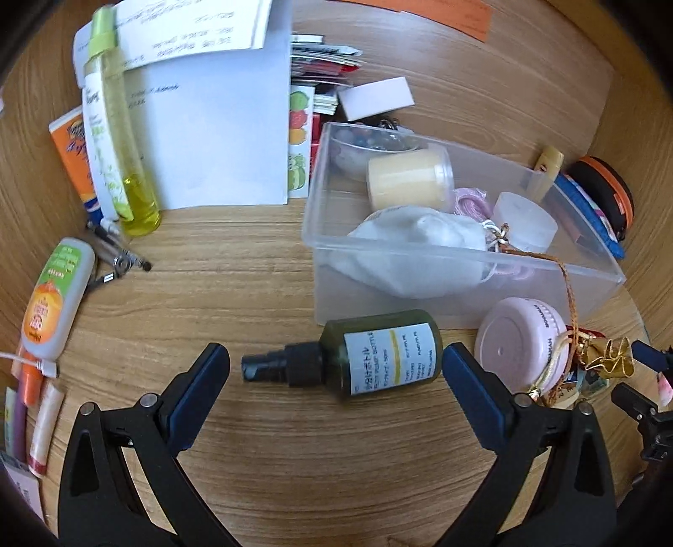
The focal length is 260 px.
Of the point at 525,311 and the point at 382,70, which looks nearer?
the point at 525,311

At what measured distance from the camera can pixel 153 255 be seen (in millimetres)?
179

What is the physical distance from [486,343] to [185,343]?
0.185 metres

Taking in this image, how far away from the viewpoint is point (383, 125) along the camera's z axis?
239 mm

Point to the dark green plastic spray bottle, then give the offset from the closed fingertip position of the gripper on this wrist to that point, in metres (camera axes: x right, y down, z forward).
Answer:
[370, 357], offset (0.015, 0.002, -0.024)

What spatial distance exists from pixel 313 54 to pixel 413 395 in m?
0.250

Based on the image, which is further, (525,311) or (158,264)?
(158,264)

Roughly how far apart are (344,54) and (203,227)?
205 mm

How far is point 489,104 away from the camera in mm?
265

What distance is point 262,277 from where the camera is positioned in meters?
0.177

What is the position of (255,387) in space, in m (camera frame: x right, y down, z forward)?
(-0.044, 0.063, 0.127)

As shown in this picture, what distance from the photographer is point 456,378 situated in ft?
0.301

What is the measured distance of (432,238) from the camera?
0.371 ft

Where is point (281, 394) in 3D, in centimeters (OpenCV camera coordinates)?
(-3.0, 6.6, 12.6)

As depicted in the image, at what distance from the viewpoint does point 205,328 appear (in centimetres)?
14.5

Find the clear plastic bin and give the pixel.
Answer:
[454,252]

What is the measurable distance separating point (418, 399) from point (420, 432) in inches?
0.79

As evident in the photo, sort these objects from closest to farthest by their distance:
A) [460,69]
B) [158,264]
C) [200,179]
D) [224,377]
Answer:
[224,377] → [158,264] → [200,179] → [460,69]

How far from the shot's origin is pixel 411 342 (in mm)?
110
